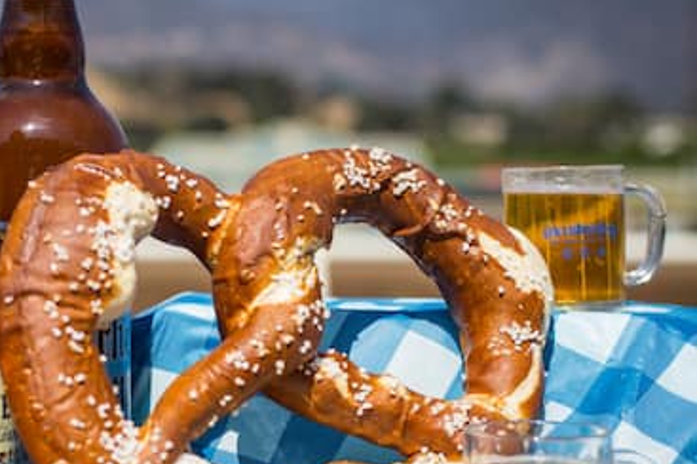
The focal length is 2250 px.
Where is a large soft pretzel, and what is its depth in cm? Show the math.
Pixel: (255, 356)
Opposite edges: (0, 348), (540, 364)
Size in the image = √((540 - 0)² + (364 - 348)²) = 540 px
Real size ≈ 22.6 cm
Depth = focal length · real size / size in the image = 2250 · 22.6 / 540 = 94.2 cm
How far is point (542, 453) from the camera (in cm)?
88.9
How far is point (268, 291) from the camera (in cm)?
95.3
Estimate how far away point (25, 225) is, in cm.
92.7
